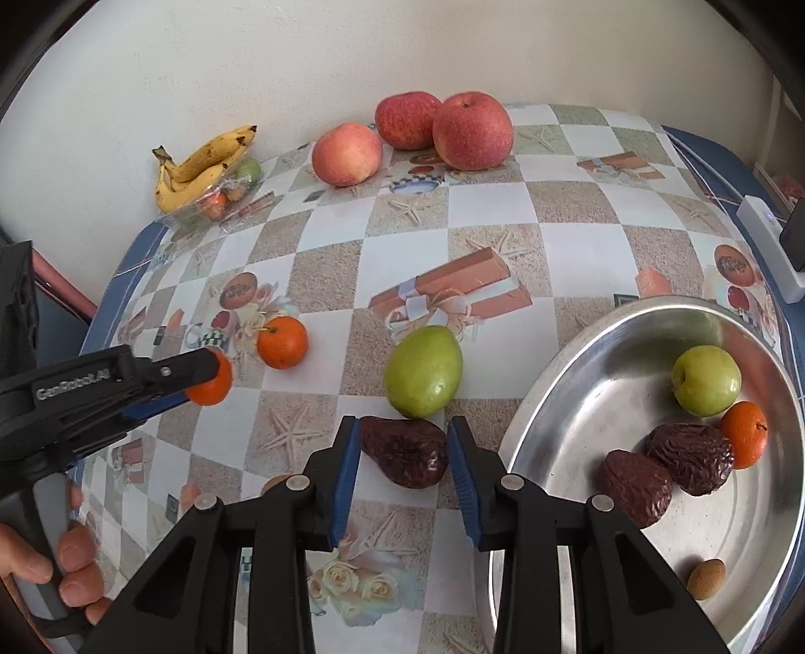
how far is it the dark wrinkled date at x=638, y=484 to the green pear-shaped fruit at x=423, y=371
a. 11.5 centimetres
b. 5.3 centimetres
a. 11.5 centimetres
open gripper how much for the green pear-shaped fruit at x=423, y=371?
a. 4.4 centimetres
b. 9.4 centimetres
a. 4.4 centimetres
